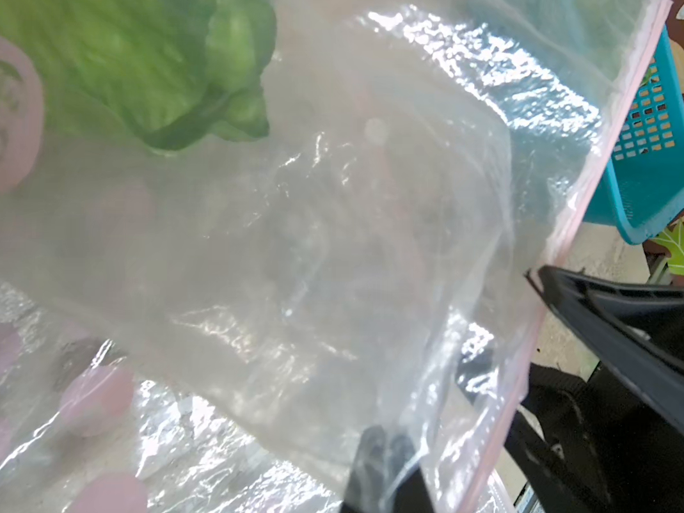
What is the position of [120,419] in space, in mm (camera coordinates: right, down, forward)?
(-95, 66, 209)

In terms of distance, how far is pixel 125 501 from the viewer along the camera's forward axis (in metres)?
0.211

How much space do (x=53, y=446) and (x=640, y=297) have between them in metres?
0.227

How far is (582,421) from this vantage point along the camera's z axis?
0.154 m

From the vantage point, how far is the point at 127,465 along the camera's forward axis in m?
0.212

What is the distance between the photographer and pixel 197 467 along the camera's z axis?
0.752 feet

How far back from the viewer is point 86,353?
202 mm

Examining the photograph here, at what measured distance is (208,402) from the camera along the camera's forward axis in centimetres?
22.5

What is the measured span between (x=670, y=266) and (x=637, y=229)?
416mm

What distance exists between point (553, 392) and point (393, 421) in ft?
0.323

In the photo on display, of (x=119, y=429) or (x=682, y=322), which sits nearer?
(x=682, y=322)

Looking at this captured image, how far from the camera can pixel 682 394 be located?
0.100 m

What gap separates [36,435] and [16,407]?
13 mm

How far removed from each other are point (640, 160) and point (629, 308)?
19.20 inches

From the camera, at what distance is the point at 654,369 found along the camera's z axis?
0.335 ft

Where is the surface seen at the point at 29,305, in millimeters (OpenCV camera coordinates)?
(-124, 17, 192)

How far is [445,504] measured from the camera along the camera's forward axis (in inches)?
4.37

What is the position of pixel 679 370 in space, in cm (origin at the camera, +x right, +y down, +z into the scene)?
(8.6, 2.7, 10.3)
